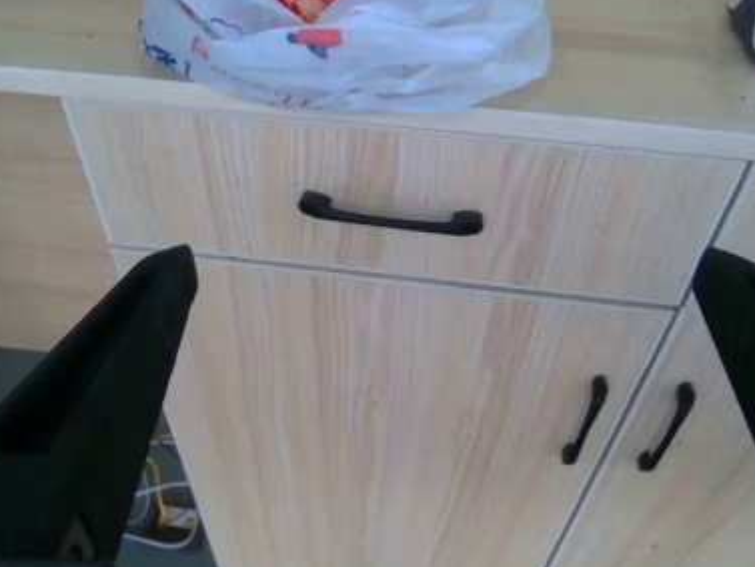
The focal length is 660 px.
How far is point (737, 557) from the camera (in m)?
0.78
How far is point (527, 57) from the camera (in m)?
0.42
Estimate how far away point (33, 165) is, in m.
1.09
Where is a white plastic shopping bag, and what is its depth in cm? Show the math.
Pixel: (427, 41)
Opposite edges: (143, 16), (545, 16)
Apparent size = 545 - 143 = 402 px
Actual size: about 24.1 cm
Depth = focal length * actual size / apparent size = 660 * 24.1 / 402 = 39.6 cm
